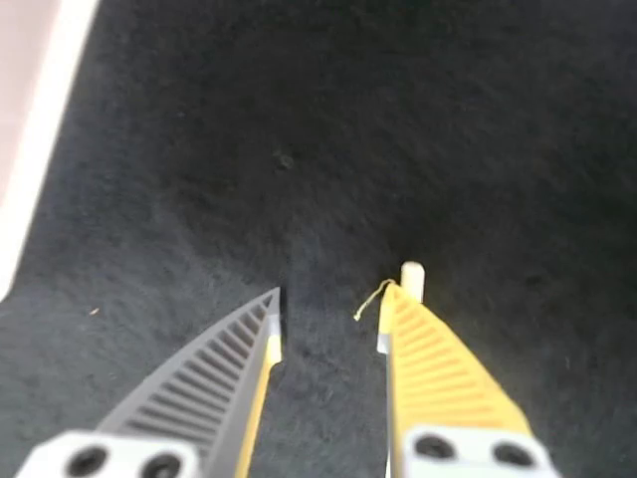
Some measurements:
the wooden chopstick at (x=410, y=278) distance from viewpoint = 121 millimetres
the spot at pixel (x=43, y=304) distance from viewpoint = 137 millimetres
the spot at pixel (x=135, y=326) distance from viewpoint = 136 millimetres
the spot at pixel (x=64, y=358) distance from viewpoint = 142 millimetres
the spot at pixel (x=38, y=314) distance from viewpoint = 138 millimetres
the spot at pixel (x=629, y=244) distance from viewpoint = 114 millimetres
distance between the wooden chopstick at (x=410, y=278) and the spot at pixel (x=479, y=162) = 34 millimetres
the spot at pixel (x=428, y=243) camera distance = 119 millimetres
